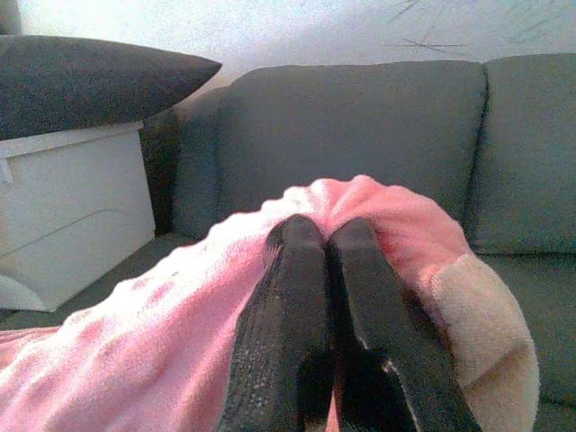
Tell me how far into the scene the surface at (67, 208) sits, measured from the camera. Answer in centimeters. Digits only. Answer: 60.1
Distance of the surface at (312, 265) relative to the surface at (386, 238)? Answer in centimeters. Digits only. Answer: 3.9
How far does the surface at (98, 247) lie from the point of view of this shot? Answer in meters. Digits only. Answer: 0.674
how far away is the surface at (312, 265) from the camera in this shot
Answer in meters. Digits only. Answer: 0.073
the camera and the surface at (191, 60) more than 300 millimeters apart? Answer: Yes
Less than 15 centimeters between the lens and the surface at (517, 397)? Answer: Yes
